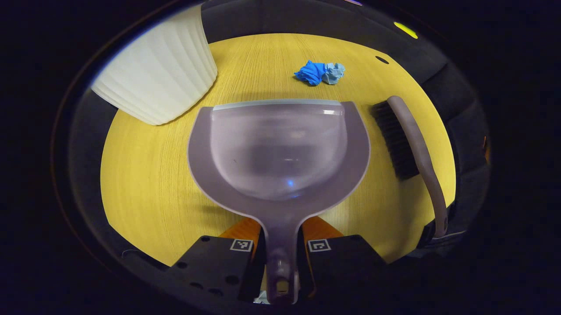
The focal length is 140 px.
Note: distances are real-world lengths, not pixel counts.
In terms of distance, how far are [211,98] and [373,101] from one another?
28.6cm

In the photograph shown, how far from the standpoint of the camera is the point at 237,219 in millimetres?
147

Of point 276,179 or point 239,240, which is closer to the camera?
point 239,240

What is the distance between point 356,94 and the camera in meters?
0.195

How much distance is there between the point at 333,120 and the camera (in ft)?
0.535

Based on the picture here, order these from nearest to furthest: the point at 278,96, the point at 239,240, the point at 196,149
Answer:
the point at 239,240, the point at 196,149, the point at 278,96

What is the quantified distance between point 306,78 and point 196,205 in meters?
0.268

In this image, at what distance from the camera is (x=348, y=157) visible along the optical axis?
0.146 m

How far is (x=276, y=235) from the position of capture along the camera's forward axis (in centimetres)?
10.1

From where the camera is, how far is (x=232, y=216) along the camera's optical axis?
0.487 ft

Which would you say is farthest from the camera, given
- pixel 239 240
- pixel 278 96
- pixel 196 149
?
pixel 278 96

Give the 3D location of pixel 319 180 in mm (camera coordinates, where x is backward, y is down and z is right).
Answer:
(-149, 26, 44)

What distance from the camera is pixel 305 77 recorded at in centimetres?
18.7

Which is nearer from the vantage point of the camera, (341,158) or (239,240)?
(239,240)

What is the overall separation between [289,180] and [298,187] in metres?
0.013

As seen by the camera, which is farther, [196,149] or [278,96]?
[278,96]

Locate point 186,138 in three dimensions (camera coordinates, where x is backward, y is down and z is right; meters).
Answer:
(-0.177, -0.038, -0.143)

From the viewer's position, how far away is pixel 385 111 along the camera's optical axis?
6.41 inches

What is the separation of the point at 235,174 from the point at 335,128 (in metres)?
0.137

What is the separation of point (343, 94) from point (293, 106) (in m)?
0.110

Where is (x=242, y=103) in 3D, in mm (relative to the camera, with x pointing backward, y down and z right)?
(-160, -82, -47)

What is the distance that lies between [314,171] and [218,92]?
0.212 m

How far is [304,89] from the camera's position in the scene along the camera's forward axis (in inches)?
7.76
